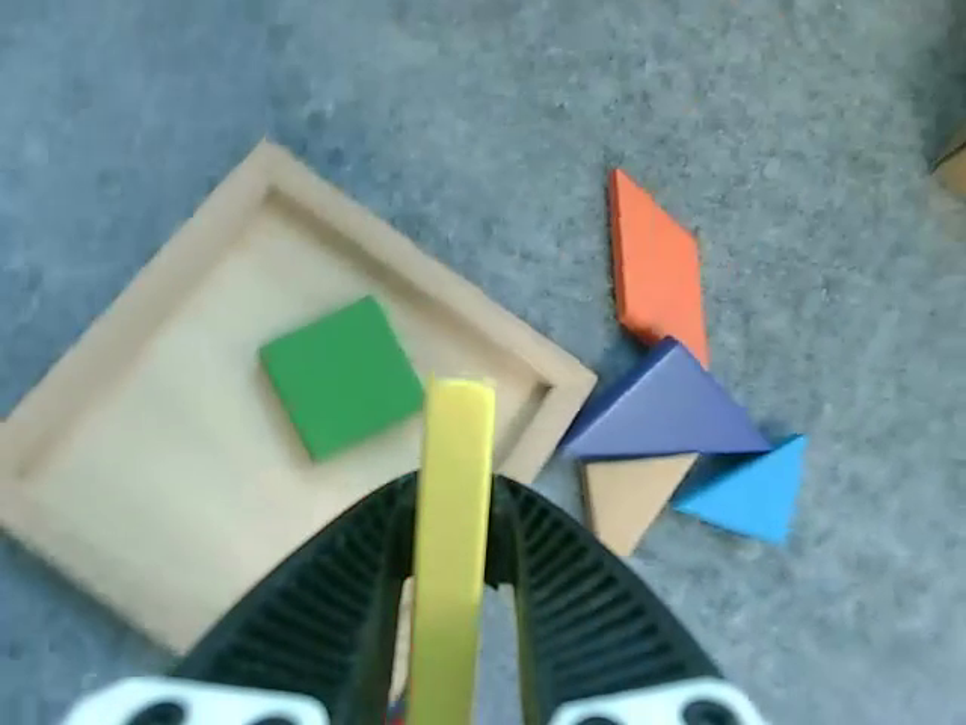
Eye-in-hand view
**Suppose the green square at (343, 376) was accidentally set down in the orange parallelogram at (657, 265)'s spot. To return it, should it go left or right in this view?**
left

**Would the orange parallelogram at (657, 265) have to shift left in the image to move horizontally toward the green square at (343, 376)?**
yes

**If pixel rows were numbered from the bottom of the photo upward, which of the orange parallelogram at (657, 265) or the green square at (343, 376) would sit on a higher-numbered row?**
the orange parallelogram

